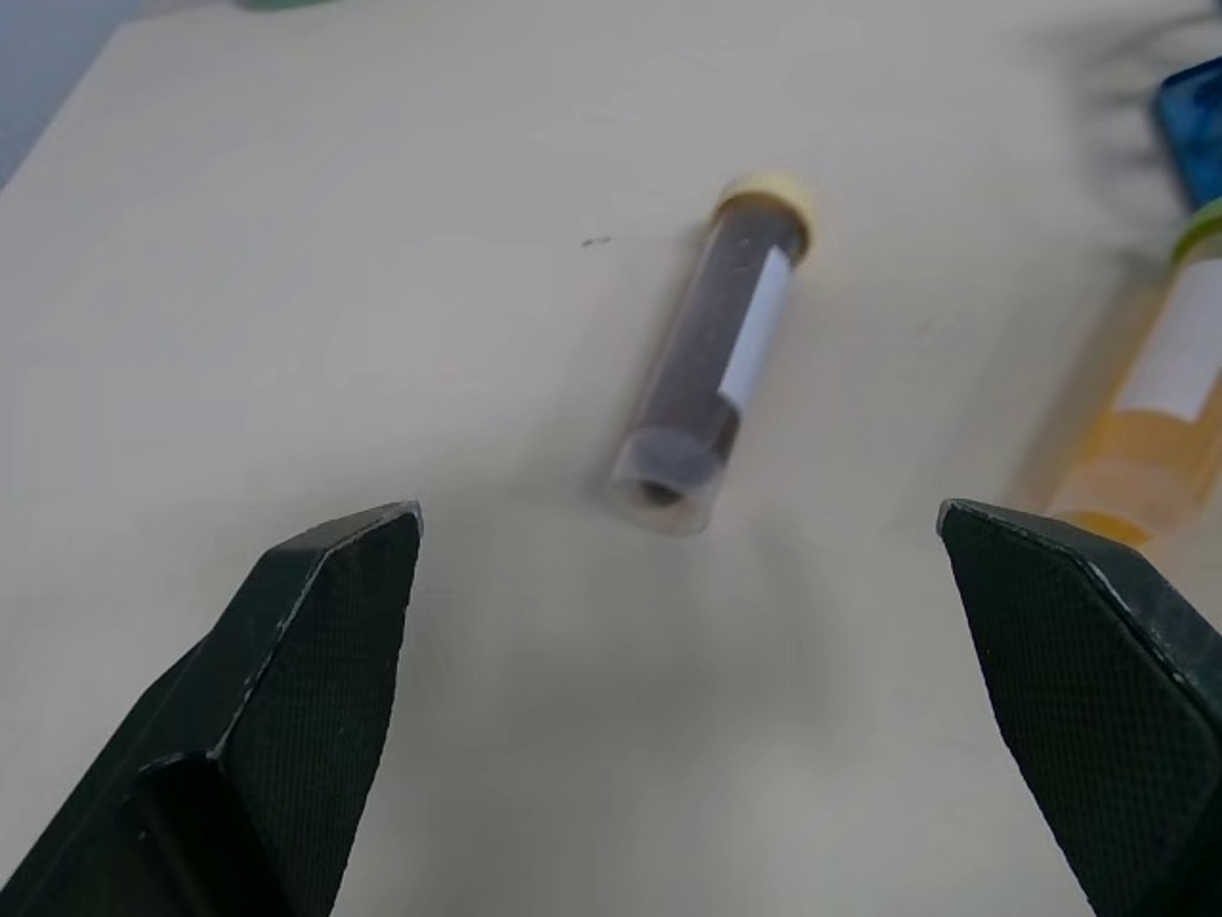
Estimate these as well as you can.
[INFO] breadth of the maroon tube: 27 mm
